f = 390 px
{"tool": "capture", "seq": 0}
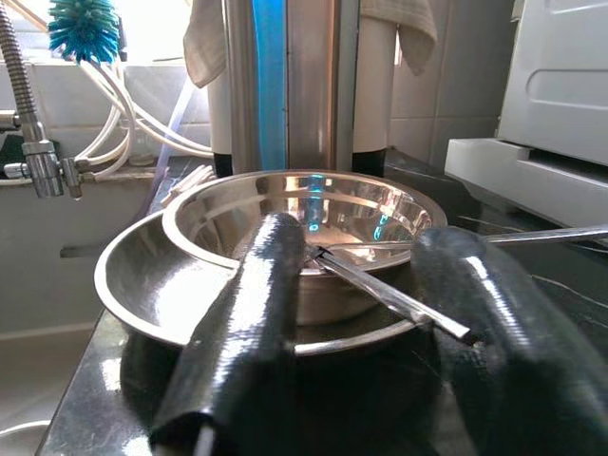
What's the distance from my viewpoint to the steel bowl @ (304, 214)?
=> about 24 cm
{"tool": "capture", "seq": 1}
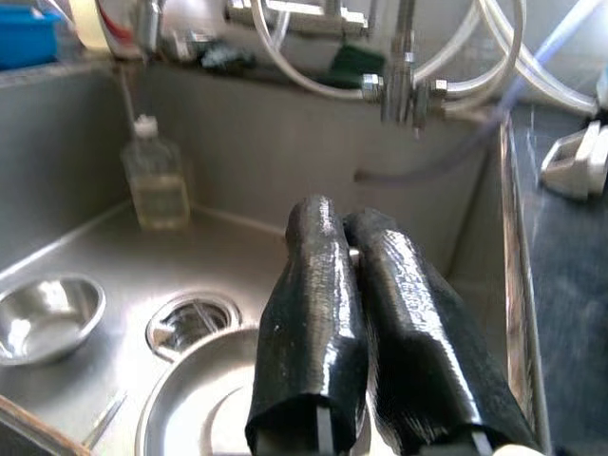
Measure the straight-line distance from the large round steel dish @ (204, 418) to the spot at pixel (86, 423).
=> about 11 cm
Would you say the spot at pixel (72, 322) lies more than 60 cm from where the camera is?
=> no
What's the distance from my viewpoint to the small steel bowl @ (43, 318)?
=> about 42 cm
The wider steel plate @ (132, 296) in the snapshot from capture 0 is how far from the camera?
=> about 19 cm
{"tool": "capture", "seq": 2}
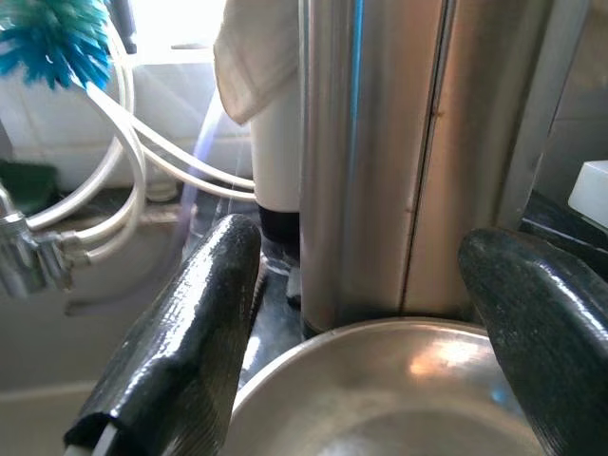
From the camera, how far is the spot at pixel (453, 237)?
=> about 18 cm
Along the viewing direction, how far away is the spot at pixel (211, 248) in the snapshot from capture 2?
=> about 8 cm
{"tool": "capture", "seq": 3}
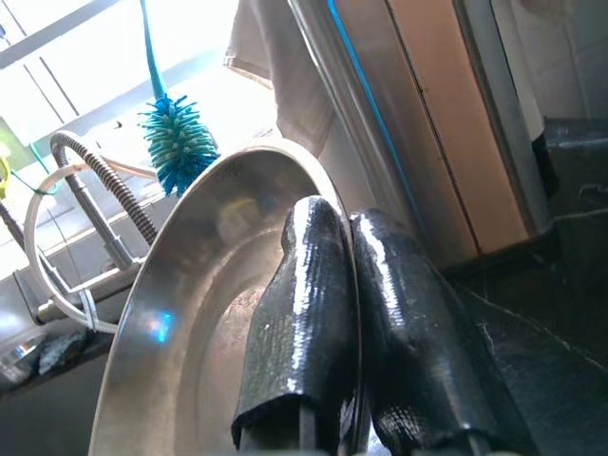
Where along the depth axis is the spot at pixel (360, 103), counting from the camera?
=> about 24 cm
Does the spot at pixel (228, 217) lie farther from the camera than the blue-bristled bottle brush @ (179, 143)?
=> no
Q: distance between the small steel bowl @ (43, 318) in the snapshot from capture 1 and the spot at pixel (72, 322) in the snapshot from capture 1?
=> about 3 cm
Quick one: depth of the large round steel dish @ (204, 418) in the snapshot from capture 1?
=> about 34 cm
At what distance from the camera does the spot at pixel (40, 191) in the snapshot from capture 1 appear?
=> about 50 cm
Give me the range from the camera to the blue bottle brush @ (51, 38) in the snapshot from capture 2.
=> about 20 cm
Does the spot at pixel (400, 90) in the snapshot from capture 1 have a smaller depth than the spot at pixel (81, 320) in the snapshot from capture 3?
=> yes
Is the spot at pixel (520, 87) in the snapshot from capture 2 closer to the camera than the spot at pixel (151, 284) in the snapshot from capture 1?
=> yes
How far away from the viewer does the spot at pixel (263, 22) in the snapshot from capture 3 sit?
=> about 31 cm
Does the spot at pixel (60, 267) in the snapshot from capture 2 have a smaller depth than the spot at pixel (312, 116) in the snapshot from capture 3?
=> yes
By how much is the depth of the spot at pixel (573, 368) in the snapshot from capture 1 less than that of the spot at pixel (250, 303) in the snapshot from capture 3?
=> 7 cm
